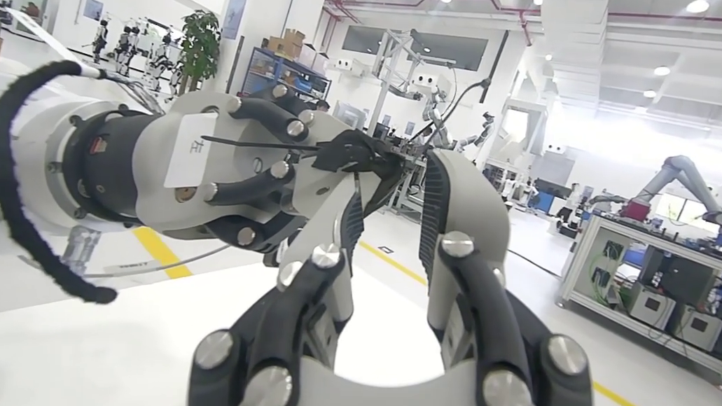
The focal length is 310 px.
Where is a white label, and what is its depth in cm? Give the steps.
Location: (190, 150)
Opposite edges: (182, 187), (199, 113)
Size in the image = sqrt((199 - 182)^2 + (187 - 113)^2) = 76 px
Actual size ≈ 3.7 cm
Depth = focal length * actual size / size in the image = 310 * 3.7 / 76 = 15.1 cm
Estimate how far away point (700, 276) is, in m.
2.68
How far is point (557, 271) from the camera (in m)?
3.92
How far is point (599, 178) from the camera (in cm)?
599.4
